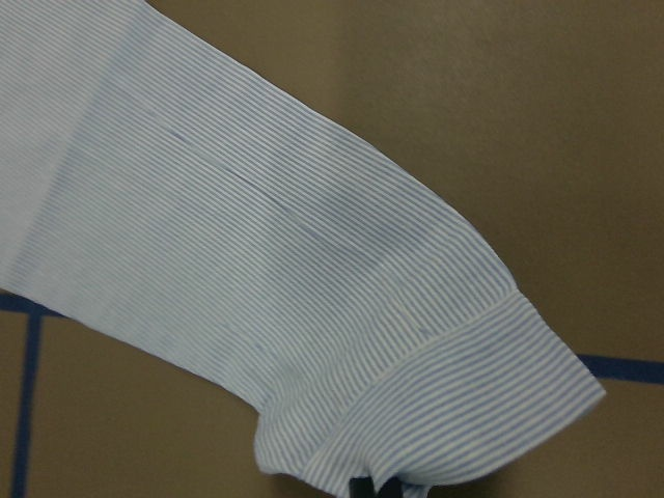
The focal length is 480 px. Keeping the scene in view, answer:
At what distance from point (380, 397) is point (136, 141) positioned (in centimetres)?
18.6

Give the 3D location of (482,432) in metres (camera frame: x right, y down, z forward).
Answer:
(0.050, 0.062, 0.161)

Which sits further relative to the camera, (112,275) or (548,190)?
(112,275)

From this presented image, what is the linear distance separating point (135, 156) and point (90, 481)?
0.17 meters

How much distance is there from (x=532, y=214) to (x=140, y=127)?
205 mm

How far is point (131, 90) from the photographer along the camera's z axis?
0.26m

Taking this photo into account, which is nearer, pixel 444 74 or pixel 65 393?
pixel 444 74

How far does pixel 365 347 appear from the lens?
20.0 cm

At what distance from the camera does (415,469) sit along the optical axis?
0.16 metres

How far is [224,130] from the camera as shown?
0.25 metres

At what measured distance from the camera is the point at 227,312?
242 millimetres

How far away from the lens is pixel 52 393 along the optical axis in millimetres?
260

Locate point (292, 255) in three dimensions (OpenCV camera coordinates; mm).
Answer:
(-21, 4, 238)

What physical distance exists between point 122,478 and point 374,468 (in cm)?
16.2

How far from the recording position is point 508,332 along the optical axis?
0.604 feet

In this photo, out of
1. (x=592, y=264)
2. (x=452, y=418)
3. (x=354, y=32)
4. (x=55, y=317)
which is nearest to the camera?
(x=452, y=418)

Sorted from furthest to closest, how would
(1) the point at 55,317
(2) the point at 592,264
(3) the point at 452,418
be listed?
(1) the point at 55,317 → (2) the point at 592,264 → (3) the point at 452,418

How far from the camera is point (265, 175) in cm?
24.2

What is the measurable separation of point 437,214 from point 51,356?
0.717ft

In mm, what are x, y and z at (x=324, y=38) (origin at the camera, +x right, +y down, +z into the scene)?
(-5, -106, 243)

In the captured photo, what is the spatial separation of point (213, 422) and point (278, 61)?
18.8 cm

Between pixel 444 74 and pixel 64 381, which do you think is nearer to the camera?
pixel 444 74

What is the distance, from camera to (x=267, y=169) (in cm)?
24.2
